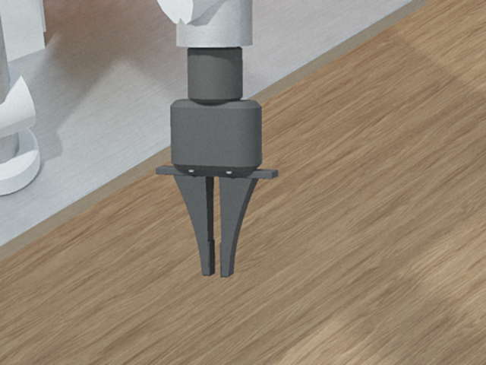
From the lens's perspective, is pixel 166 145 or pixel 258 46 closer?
pixel 166 145

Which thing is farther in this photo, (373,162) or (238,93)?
(373,162)

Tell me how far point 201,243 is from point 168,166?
0.072 meters

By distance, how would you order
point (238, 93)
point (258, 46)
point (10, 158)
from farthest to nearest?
1. point (258, 46)
2. point (10, 158)
3. point (238, 93)

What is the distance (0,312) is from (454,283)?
0.880 m

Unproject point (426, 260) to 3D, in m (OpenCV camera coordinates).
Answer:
(0.364, 0.155, 2.622)

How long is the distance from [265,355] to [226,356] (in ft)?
0.237

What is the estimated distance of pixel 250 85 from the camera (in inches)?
71.21

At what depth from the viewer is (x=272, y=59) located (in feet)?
6.055

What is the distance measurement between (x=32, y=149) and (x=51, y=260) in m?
0.961

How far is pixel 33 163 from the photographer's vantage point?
166.5cm

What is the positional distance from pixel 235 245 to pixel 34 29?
0.789 metres

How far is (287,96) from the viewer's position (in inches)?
115.62

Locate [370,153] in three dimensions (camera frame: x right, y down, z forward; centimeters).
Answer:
(27.3, -6.2, 282.1)

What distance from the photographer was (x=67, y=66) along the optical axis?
5.997 ft

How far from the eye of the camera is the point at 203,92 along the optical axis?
1092 millimetres

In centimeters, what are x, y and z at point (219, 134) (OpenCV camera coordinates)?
(-2.0, -3.9, 109.8)

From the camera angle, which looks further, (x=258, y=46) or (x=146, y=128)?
(x=258, y=46)

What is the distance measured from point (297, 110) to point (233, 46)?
1.830m

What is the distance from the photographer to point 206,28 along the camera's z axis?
3.525 ft

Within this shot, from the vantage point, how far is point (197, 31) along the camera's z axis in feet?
3.537

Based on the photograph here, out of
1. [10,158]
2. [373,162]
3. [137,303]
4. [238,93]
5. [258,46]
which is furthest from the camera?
[373,162]

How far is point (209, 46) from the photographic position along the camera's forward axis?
107.7 centimetres
